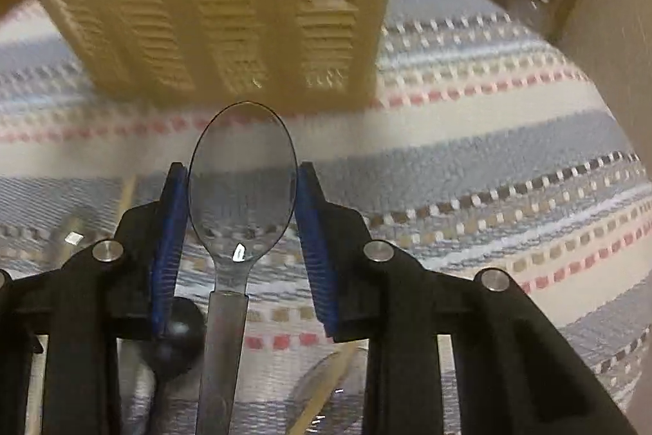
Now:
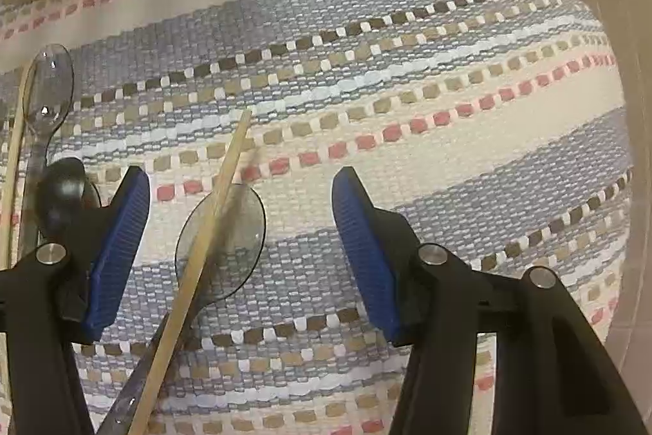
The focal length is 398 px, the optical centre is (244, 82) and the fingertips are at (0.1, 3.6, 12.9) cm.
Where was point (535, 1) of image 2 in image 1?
[610, 176]
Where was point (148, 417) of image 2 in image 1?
out of view
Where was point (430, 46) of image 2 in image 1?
[524, 222]
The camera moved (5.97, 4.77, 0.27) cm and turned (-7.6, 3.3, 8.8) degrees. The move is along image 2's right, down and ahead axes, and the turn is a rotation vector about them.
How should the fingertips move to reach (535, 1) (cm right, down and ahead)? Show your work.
Same point in image 1: (610, 176)
Lens distortion: too large to triangulate
Depth by eye ≈ 18.1 cm
Right of the camera ≈ 16.9 cm
Down from the camera ≈ -4.7 cm
Offset = (right, down, depth) − fingertips = (16.9, -4.7, 18.1) − (0.1, 3.6, 12.9) = (16.8, -8.3, 5.2) cm
Would closing now pinch that exact spot? no
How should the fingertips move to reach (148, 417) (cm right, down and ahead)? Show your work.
Same point in image 1: out of view, so can't triangulate
Depth by eye ≈ 11.6 cm
Right of the camera ≈ -3.9 cm
Down from the camera ≈ 13.7 cm
Offset = (right, down, depth) − fingertips = (-3.9, 13.7, 11.6) − (0.1, 3.6, 12.9) = (-4.0, 10.1, -1.3) cm
Would closing now pinch that exact spot? no
